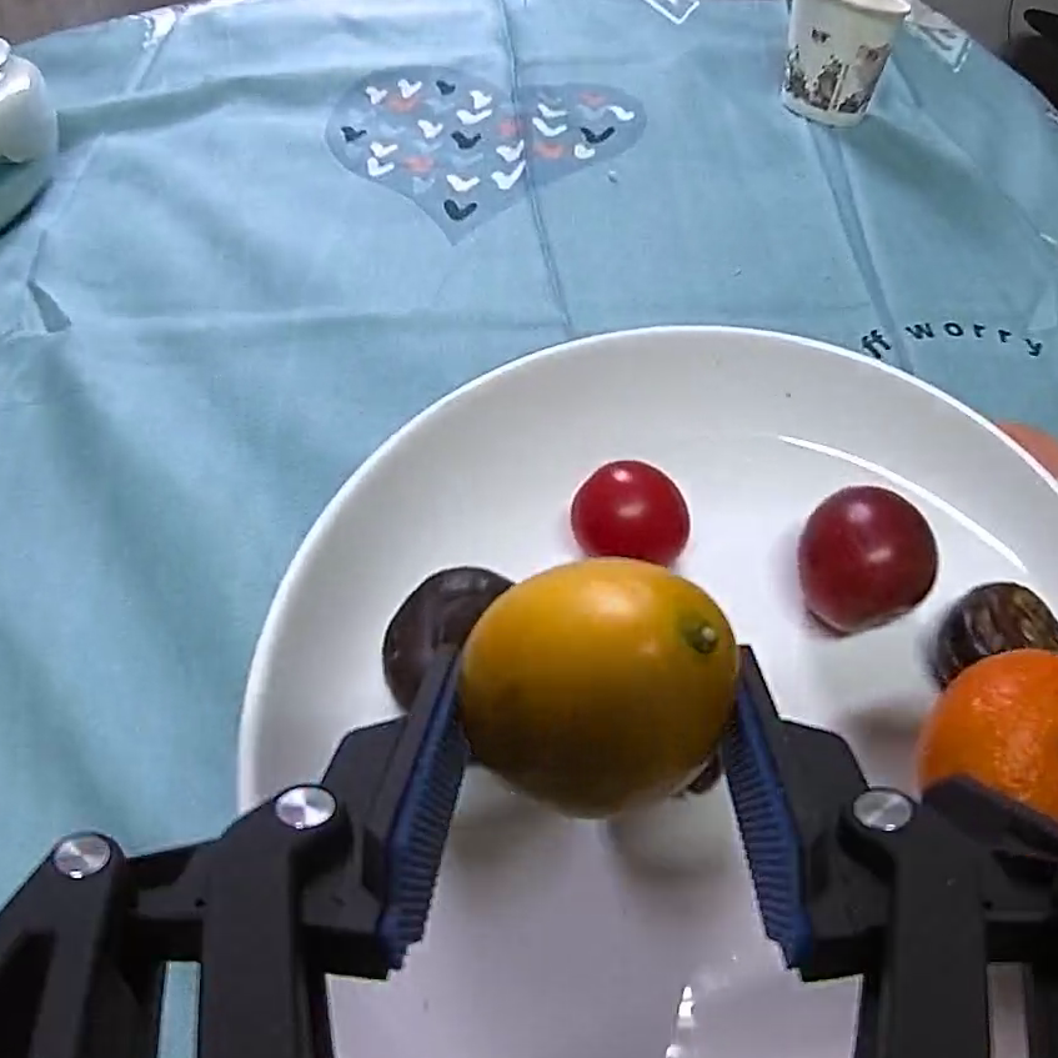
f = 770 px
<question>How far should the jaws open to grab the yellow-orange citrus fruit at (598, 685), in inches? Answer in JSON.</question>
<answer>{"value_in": 1.5}</answer>
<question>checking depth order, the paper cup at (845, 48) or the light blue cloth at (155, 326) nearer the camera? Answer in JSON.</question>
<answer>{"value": "light blue cloth"}</answer>
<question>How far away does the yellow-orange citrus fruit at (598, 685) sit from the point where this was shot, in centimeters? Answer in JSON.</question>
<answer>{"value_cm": 9.3}</answer>
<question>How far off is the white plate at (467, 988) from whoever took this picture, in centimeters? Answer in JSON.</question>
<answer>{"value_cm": 14.6}</answer>
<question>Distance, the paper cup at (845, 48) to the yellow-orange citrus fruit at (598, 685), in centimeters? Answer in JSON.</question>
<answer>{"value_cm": 40.6}</answer>
